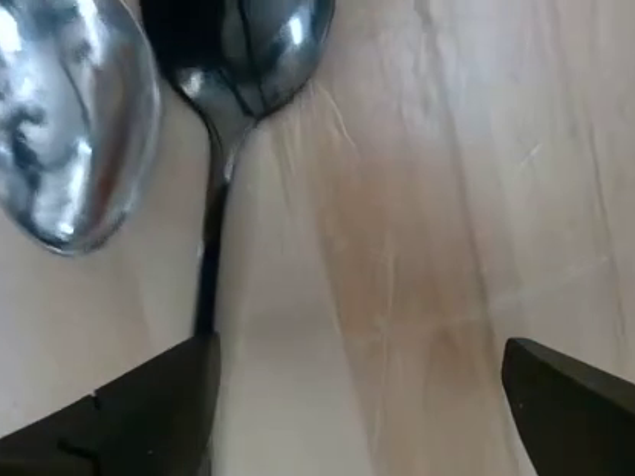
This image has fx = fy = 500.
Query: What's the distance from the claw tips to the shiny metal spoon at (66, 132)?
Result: 74 millimeters
